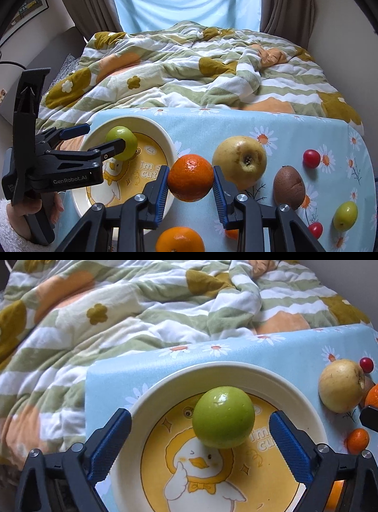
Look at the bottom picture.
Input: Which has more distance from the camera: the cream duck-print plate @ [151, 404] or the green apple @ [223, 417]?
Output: cream duck-print plate
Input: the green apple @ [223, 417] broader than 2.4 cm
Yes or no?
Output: Yes.
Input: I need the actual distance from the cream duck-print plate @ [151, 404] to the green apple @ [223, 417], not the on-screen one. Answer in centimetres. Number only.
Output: 6.4
